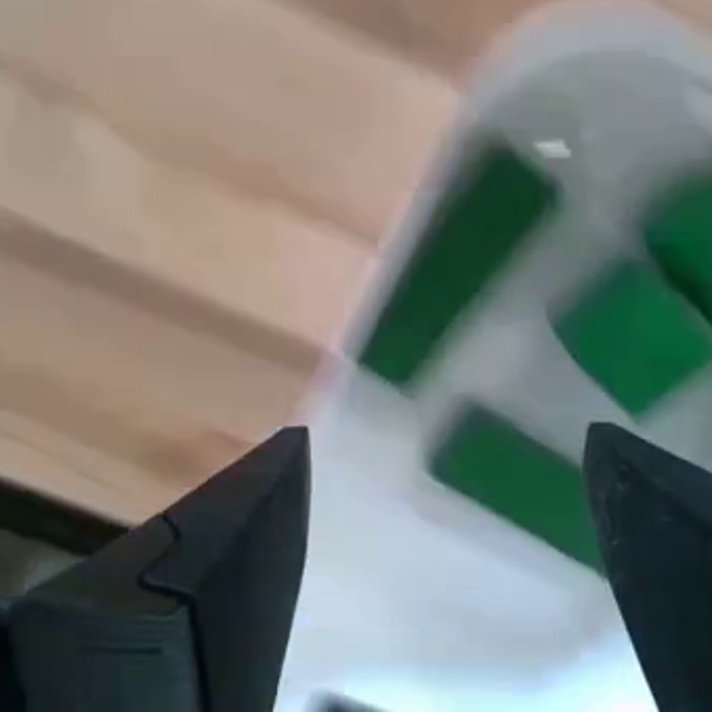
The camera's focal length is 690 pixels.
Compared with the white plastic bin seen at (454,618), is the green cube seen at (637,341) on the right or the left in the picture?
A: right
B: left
A

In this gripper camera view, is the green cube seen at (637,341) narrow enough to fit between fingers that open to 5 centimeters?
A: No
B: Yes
B

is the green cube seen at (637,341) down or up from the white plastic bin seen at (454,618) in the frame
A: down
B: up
B

